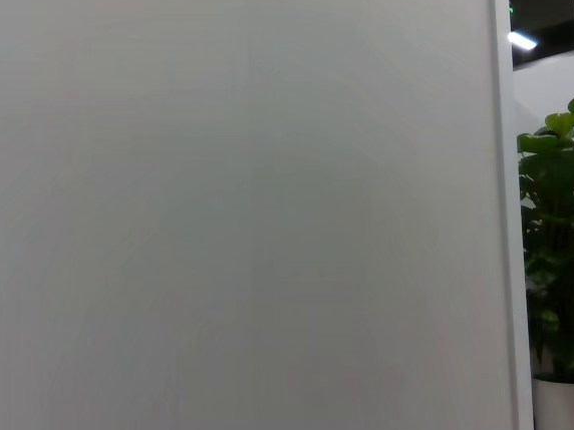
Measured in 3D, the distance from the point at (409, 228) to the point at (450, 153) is 6.3 inches.
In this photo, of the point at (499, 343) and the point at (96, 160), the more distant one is the point at (499, 343).
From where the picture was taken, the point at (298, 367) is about 28.2 inches away.
